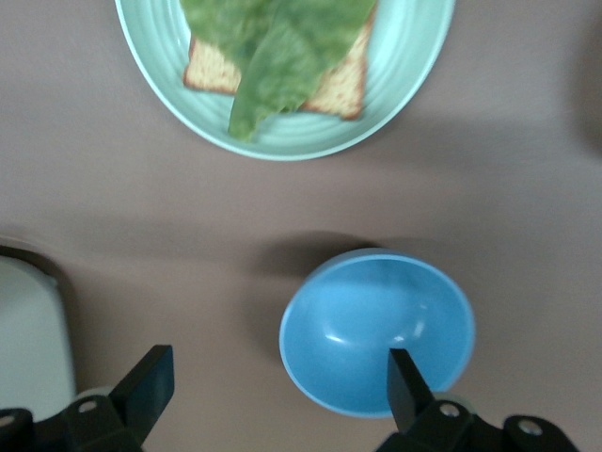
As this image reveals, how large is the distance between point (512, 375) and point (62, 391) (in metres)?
0.395

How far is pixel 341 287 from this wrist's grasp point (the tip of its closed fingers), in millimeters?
141

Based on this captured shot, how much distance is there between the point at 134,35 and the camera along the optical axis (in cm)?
22.2

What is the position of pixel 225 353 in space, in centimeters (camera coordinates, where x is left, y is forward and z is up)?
(7.1, 32.7, -11.1)

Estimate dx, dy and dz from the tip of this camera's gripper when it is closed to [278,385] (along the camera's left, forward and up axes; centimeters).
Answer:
(1.3, 17.4, -8.2)

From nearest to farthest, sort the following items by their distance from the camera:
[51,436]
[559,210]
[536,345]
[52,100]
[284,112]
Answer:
1. [51,436]
2. [284,112]
3. [52,100]
4. [559,210]
5. [536,345]

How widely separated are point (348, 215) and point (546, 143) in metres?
0.152

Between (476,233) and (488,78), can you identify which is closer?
(488,78)

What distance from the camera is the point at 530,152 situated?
265 mm

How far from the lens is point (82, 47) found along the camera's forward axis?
24.7 cm

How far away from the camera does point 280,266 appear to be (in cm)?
29.9

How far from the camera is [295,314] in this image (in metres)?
0.271

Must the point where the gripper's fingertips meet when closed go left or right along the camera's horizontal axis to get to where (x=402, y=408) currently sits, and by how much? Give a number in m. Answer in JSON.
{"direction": "right", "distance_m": 0.045}

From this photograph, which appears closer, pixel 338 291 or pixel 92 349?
pixel 338 291

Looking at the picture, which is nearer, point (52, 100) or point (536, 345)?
point (52, 100)

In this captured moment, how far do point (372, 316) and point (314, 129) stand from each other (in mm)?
160

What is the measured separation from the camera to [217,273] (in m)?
0.301

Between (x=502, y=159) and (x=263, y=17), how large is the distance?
0.634ft

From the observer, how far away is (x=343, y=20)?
0.694 feet

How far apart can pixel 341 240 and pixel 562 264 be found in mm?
181

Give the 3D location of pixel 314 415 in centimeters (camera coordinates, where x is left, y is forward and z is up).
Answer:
(-1.0, 35.0, -17.9)

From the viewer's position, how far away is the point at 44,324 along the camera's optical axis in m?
0.277

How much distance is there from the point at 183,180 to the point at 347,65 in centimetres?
14.4

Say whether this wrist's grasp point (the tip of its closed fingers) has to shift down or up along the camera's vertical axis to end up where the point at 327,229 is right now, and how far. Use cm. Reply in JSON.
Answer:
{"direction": "up", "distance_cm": 6.3}

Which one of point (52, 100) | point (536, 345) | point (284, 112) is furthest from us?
point (536, 345)

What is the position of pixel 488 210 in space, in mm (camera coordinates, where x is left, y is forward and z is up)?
(-143, 280, 15)

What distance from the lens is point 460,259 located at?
29.4 centimetres
